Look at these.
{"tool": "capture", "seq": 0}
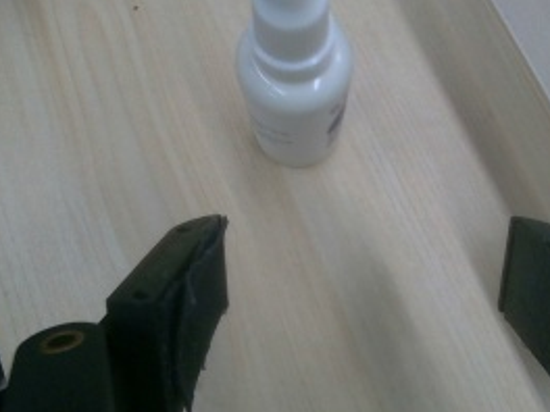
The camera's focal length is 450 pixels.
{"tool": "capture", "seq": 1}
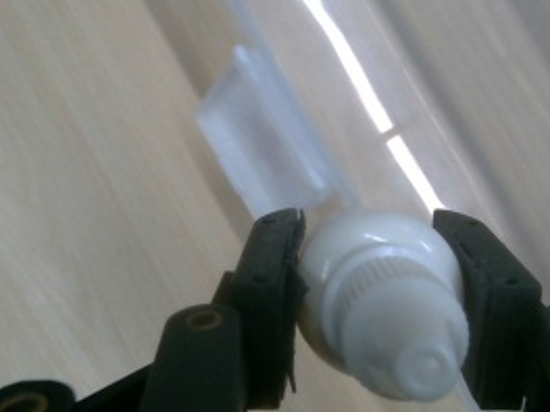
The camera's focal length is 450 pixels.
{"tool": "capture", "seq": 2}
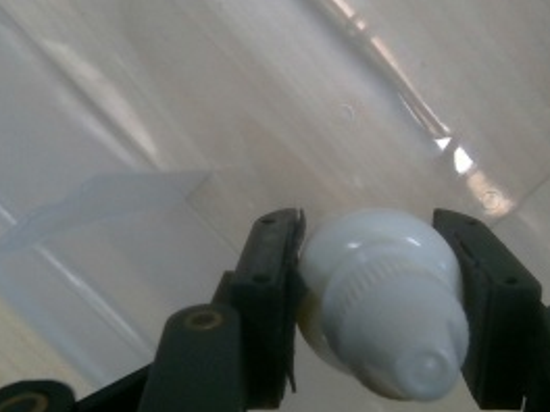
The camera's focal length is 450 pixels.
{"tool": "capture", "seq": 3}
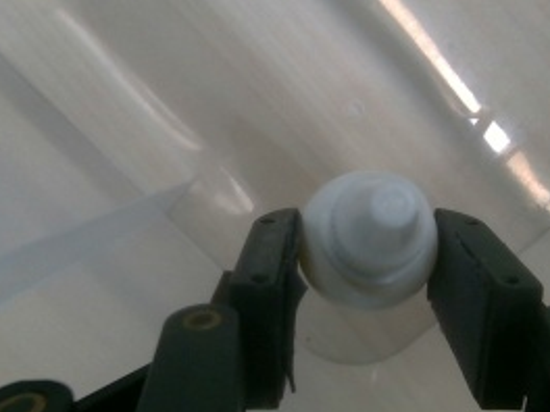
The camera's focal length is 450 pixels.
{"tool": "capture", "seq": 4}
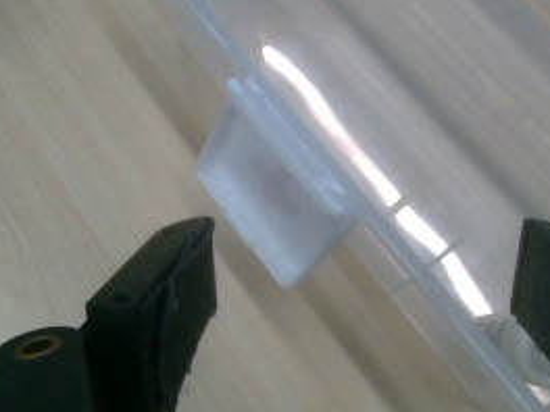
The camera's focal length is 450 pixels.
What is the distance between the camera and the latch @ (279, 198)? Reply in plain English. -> Close to 18 cm.
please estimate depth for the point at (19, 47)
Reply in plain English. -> 29 cm.
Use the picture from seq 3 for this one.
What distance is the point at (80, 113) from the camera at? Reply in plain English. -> Roughly 15 cm from the viewpoint.
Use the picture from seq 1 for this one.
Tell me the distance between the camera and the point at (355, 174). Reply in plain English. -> That's 26 cm.
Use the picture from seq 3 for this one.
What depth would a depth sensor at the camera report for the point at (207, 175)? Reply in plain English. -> The point at (207, 175) sits about 15 cm away.
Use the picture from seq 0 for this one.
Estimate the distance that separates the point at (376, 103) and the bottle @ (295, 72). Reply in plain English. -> Roughly 6 cm.
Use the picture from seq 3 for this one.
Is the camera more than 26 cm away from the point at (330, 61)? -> no
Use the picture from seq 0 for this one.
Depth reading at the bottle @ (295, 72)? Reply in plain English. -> About 11 cm from the camera.
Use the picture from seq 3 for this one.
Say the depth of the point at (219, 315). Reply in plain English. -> It's about 7 cm away.
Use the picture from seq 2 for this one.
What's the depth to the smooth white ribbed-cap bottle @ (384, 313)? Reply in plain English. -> Somewhere near 7 cm.
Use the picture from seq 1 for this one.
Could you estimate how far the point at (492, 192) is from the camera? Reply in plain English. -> It's about 26 cm away.
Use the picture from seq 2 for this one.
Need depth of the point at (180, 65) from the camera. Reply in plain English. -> 18 cm, roughly.
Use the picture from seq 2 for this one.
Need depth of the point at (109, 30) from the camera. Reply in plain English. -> Depth: 18 cm.
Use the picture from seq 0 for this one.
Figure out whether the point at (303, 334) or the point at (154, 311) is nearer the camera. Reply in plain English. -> It's the point at (154, 311).
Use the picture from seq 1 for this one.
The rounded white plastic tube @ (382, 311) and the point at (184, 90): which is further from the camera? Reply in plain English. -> I think the point at (184, 90).
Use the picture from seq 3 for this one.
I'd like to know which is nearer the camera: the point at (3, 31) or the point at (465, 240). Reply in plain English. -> Should be the point at (465, 240).
